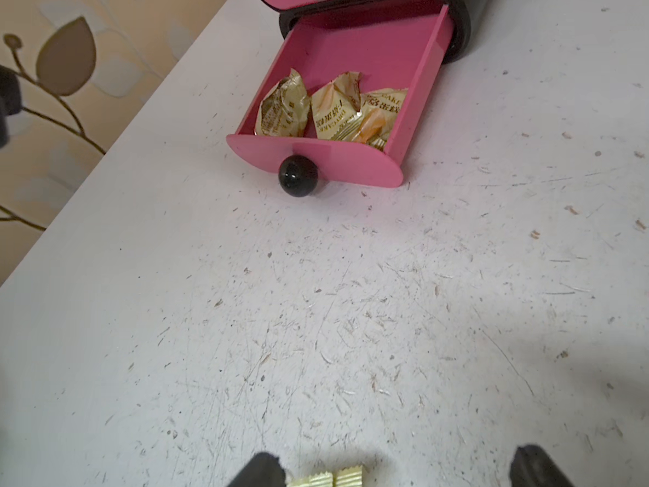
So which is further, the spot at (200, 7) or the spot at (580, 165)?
the spot at (200, 7)
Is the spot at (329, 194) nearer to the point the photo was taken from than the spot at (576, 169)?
no
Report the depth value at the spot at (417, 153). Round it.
28 cm
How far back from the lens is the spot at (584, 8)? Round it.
26 cm
